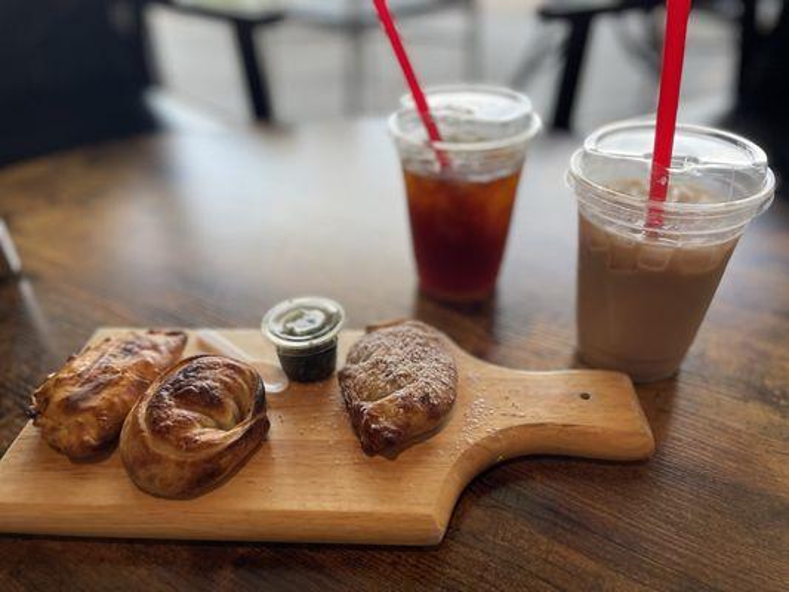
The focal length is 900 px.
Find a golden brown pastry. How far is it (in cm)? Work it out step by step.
Position in the image: (101, 389)
Endpoints: (43, 437), (181, 332)
Apparent size = sqrt((181 - 43)^2 + (437 - 332)^2) = 173 px
Physical size: about 7.9 cm
Depth = focal length * physical size / apparent size = 900 * 7.9 / 173 = 41.1 cm
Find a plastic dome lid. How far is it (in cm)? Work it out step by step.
Position in the image: (689, 163)
Endpoints: (573, 154), (773, 175)
Apparent size = sqrt((773 - 573)^2 + (175 - 154)^2) = 201 px
Physical size: about 10.0 cm
Depth = focal length * physical size / apparent size = 900 * 10.0 / 201 = 44.8 cm
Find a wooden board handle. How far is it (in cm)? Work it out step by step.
Position in the image: (542, 421)
Endpoints: (462, 434), (640, 404)
Apparent size = sqrt((640 - 462)^2 + (434 - 404)^2) = 181 px
Physical size: about 8.3 cm
Depth = focal length * physical size / apparent size = 900 * 8.3 / 181 = 41.3 cm
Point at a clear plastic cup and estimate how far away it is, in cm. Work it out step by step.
Position in the image: (665, 258)
Endpoints: (612, 367), (697, 128)
Apparent size = sqrt((697 - 612)^2 + (367 - 128)^2) = 254 px
Physical size: about 12.3 cm
Depth = focal length * physical size / apparent size = 900 * 12.3 / 254 = 43.6 cm
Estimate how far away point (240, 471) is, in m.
0.40
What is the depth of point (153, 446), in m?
0.38
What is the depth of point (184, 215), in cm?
63.5
